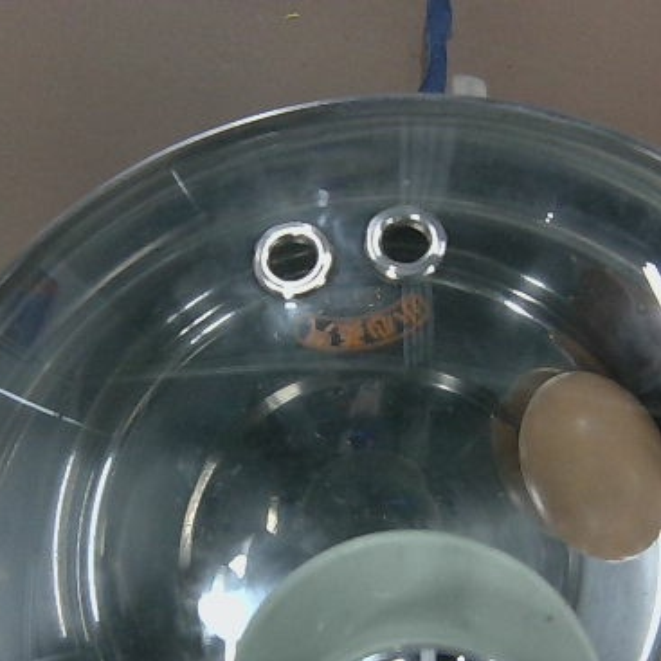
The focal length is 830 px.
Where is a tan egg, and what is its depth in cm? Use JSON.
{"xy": [591, 451], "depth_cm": 24.1}
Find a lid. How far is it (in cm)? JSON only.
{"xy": [492, 325], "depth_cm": 25.4}
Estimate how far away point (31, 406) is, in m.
0.198
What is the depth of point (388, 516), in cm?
28.2
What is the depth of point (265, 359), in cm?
25.9
